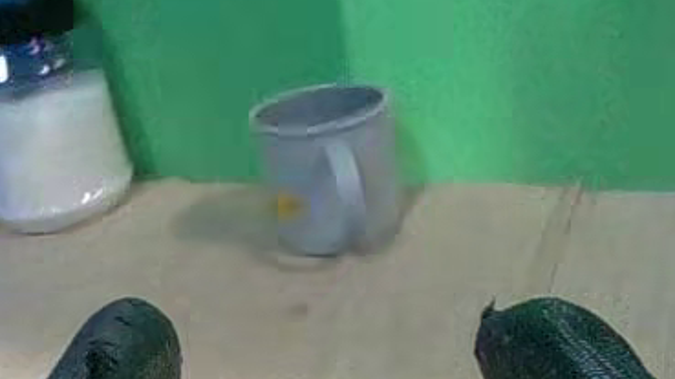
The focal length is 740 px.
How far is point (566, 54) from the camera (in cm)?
42.6
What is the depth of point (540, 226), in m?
0.427
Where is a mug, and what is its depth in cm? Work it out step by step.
Pixel: (328, 165)
Edge pixels: (265, 183), (396, 155)
Apparent size = sqrt((396 - 265)^2 + (183 - 155)^2) = 134 px
True size ≈ 7.8 cm
Distance from the camera = focal length * true size / apparent size = 740 * 7.8 / 134 = 43.1 cm
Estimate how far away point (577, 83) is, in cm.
43.2
